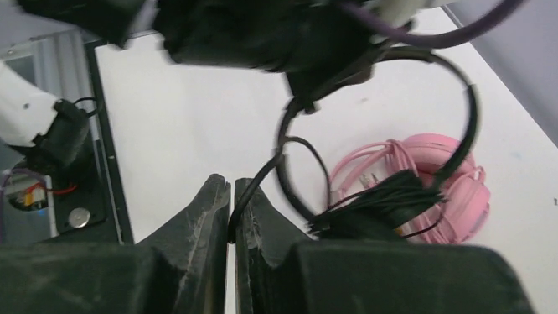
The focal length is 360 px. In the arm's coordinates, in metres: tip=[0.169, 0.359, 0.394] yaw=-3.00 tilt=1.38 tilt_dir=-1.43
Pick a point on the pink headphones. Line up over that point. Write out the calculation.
Pink headphones: pixel (420, 154)
Going straight down, the gripper lands at: (231, 287)
Offset right in the picture: about 0.257 m
Offset up in the picture: about 0.161 m
Picture right, in the arm's axes = (cos(yaw), sin(yaw)) = (cos(-3.00), sin(-3.00)) = (-0.990, -0.141)
Picture up, in the arm's axes = (-sin(yaw), cos(yaw)) = (0.141, -0.990)
Move = offset right * picture right + offset up * picture up = 0.257 * (-0.990, -0.141) + 0.161 * (0.141, -0.990) = (-0.232, -0.196) m
Target = tip + move = (0.169, 0.359) + (-0.232, -0.196) = (-0.063, 0.163) m
Length of the move = sqrt((-0.232)^2 + (-0.196)^2) = 0.304 m
Lined up to begin with (within 0.02 m)? 0.304 >= 0.02, so no
